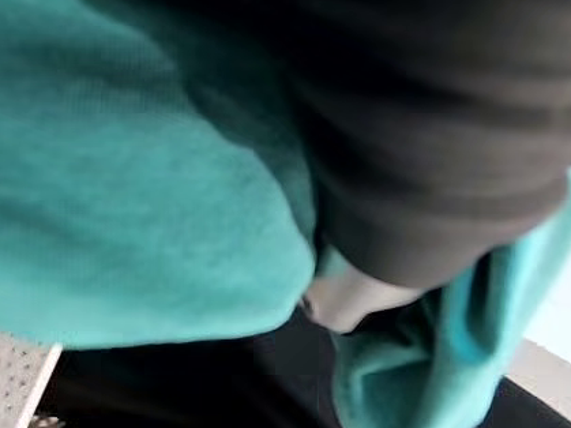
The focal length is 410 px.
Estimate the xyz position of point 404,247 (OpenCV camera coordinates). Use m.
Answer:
(0.022, 0.006, 0.083)

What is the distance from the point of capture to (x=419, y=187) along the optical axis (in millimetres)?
76

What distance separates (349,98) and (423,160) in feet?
0.052

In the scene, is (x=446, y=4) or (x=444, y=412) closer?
(x=446, y=4)

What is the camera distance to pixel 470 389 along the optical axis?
9.8 centimetres

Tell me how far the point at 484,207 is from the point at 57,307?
3.28 inches

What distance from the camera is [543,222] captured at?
3.43 inches

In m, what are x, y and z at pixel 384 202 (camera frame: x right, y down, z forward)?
(0.018, -0.002, 0.078)

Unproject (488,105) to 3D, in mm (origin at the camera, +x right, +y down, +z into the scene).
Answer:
(31, -17, 66)

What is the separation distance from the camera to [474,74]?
0.063 meters

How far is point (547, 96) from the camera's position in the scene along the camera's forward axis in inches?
2.61

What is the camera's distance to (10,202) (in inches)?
2.88

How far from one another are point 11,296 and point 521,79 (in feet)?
0.319

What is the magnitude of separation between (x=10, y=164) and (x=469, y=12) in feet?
0.263

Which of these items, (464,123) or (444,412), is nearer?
(464,123)

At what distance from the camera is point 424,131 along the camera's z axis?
6.7 centimetres

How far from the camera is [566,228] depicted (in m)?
0.095

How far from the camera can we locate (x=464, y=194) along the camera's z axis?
0.076 m

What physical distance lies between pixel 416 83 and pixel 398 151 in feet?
0.037

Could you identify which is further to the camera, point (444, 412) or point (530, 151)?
point (444, 412)

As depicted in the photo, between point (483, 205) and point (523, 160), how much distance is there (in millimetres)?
10
